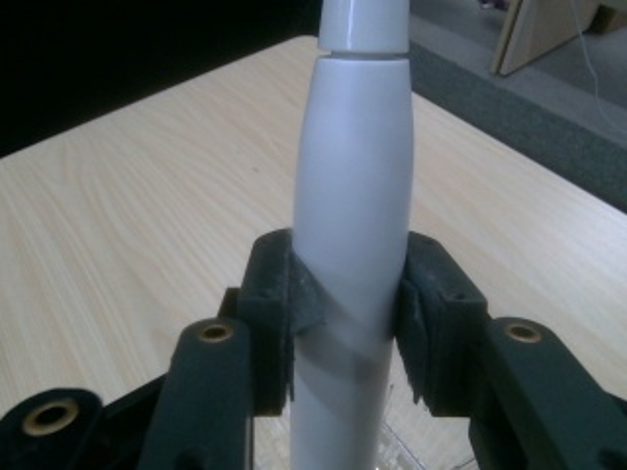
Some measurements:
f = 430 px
The estimated depth of the spot at (36, 433) from the camera is 5.3 centimetres.
The spot at (588, 110) is at a depth of 142.9 centimetres.
In camera coordinates, the spot at (112, 255) has a depth of 34.3 centimetres.
Relative to the spot at (614, 326), the spot at (53, 91) is further back by 18.6 centimetres.
From the lens, the spot at (38, 310) is about 31.4 centimetres away.
Along the camera's viewing axis, the spot at (455, 355) is 7.5 centimetres out.
distance from the spot at (112, 255) to the spot at (38, 310) is roughly 6.6 centimetres
